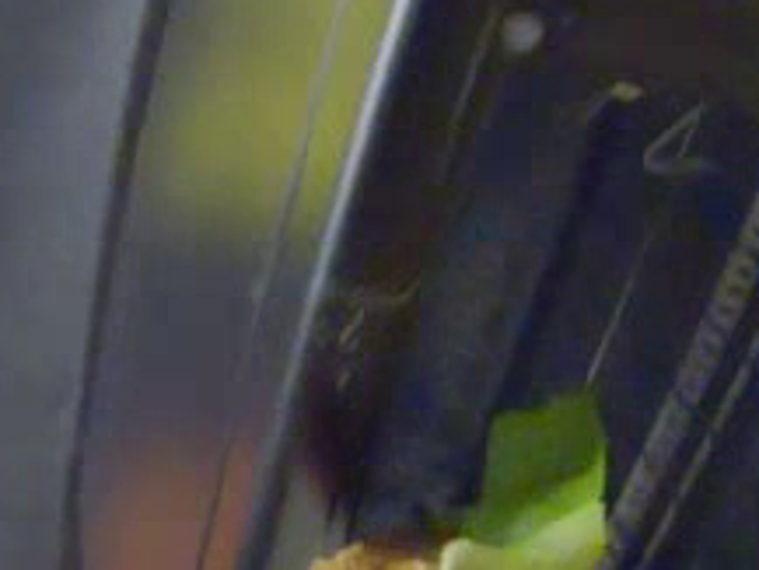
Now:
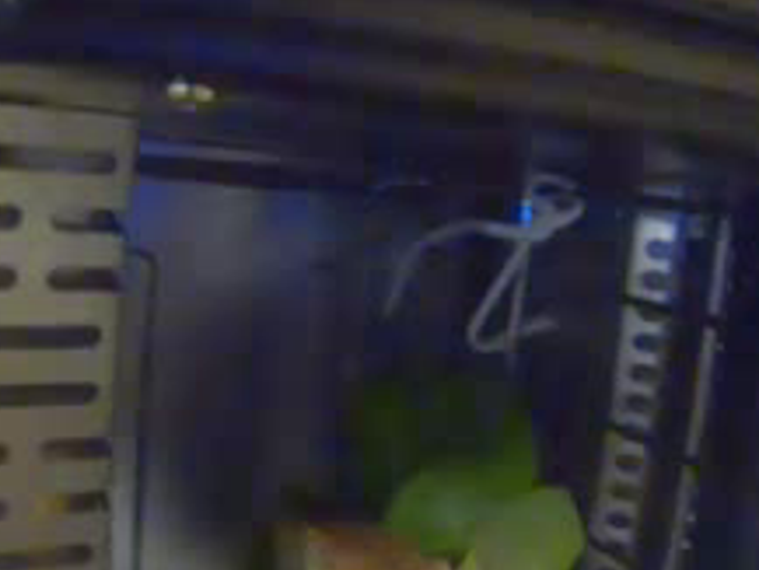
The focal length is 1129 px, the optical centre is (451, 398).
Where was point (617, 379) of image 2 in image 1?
[752, 213]
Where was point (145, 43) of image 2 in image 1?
[621, 79]
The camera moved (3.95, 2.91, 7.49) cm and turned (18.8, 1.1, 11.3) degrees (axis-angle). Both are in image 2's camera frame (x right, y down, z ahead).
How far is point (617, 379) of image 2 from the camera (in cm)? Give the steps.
Same point in image 1: (752, 213)
Lens distortion: too large to triangulate
Depth: about 22.1 cm
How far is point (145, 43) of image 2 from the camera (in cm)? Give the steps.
Same point in image 1: (621, 79)
Lens distortion: too large to triangulate
Depth: about 8.3 cm
